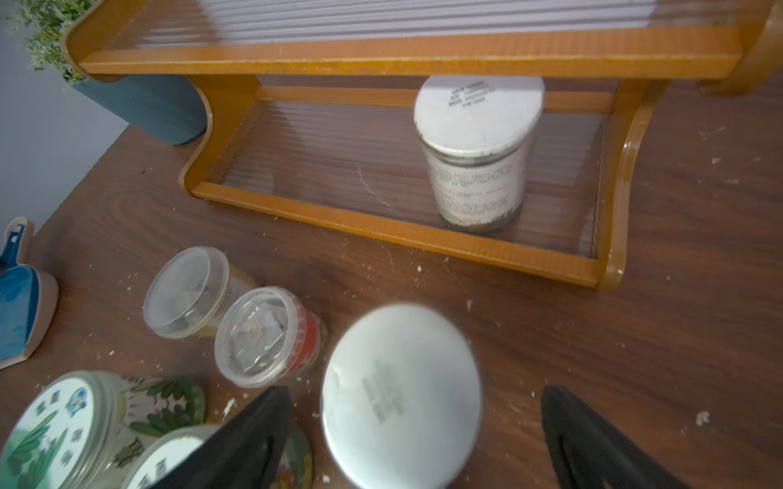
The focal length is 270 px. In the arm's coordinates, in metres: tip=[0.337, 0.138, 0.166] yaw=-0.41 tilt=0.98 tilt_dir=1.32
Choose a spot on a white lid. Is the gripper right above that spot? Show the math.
White lid: pixel (401, 394)
Going straight down, the gripper lands at: (426, 403)
Error right in the image ≈ -0.013 m
Error up in the image ≈ 0.004 m
Image right, in the arm's axes = (cos(yaw), sin(yaw)) = (cos(-0.41), sin(-0.41)) = (0.917, -0.399)
Image up, in the arm's axes = (-sin(yaw), cos(yaw)) = (0.399, 0.917)
Move = error right · image right + error up · image up = -0.013 · (0.917, -0.399) + 0.004 · (0.399, 0.917) = (-0.010, 0.009) m
Target = tip + move = (0.337, 0.138) + (-0.010, 0.009) = (0.327, 0.147) m
Distance to move = √((-0.010)² + 0.009²) = 0.013 m
Lined up (within 0.02 m)? 0.013 < 0.02, so yes
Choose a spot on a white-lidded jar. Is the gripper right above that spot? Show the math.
White-lidded jar: pixel (199, 284)
Going straight down, the gripper lands at: (426, 403)
Error right in the image ≈ -0.213 m
Error up in the image ≈ 0.088 m
Image right, in the arm's axes = (cos(yaw), sin(yaw)) = (cos(-0.41), sin(-0.41)) = (0.917, -0.399)
Image up, in the arm's axes = (-sin(yaw), cos(yaw)) = (0.399, 0.917)
Move = error right · image right + error up · image up = -0.213 · (0.917, -0.399) + 0.088 · (0.399, 0.917) = (-0.160, 0.166) m
Target = tip + move = (0.337, 0.138) + (-0.160, 0.166) = (0.177, 0.304) m
Distance to move = √((-0.160)² + 0.166²) = 0.231 m
Lined up (within 0.02 m)? 0.231 ≥ 0.02, so no
